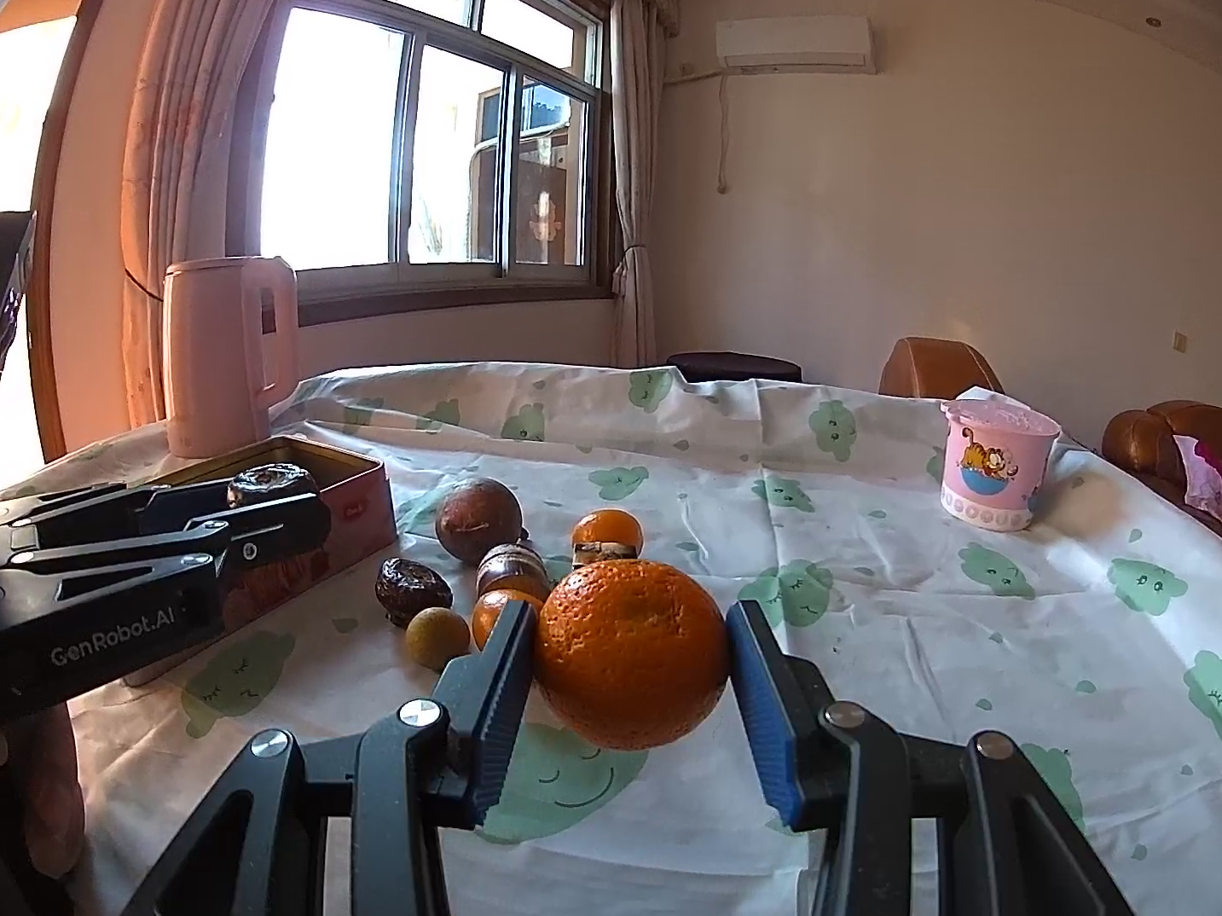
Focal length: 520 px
(1) Grasp planning: width of the large orange @ x=633, y=662 (cm)? Tell me briefly.
Solution: Roughly 4.0 cm.
